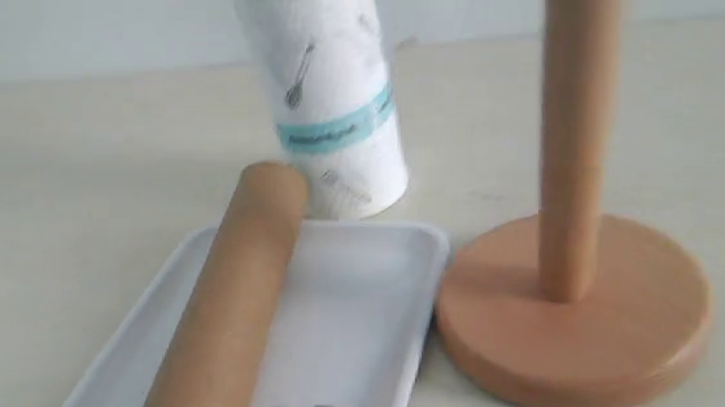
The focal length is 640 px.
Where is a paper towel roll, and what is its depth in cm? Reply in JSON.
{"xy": [317, 48], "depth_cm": 36.7}
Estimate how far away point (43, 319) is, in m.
0.46
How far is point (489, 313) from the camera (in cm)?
32.6
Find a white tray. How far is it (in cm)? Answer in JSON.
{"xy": [349, 329], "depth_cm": 37.1}
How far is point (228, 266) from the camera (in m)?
0.36
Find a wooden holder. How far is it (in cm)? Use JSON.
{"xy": [573, 310], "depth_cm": 31.4}
